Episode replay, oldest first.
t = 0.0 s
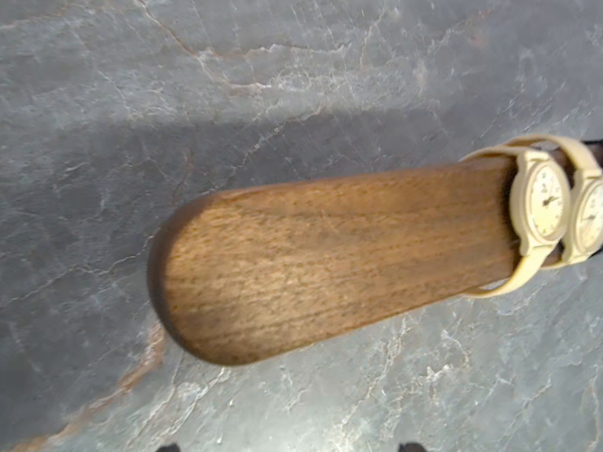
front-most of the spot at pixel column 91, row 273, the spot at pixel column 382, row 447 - the spot at pixel column 91, row 273
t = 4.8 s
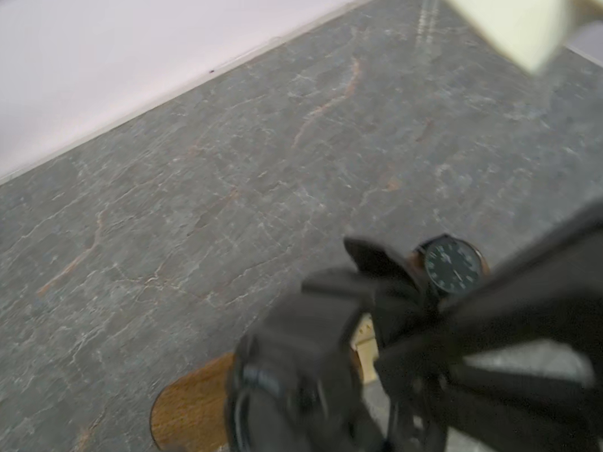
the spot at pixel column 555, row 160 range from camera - 43.3 cm
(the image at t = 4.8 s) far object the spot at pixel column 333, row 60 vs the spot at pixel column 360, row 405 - the spot at pixel column 333, row 60
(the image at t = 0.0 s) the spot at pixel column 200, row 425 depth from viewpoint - 16.9 cm
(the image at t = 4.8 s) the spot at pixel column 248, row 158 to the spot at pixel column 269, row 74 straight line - 15.4 cm
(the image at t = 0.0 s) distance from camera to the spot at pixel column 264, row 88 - 22.3 cm
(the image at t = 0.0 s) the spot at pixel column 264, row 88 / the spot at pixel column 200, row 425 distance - 17.1 cm
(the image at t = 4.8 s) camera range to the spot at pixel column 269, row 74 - 56.4 cm
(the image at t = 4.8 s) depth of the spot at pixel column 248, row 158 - 47.8 cm
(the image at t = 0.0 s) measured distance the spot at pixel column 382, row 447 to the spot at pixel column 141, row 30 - 24.5 cm
